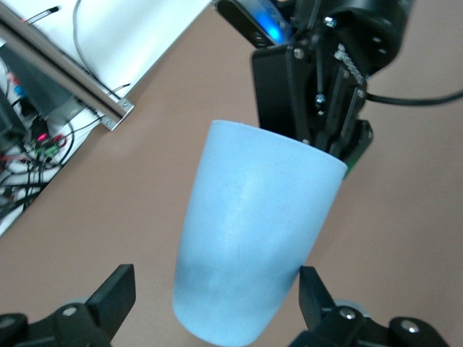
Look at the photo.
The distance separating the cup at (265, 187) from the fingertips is 7.0 cm.
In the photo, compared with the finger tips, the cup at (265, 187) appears higher.
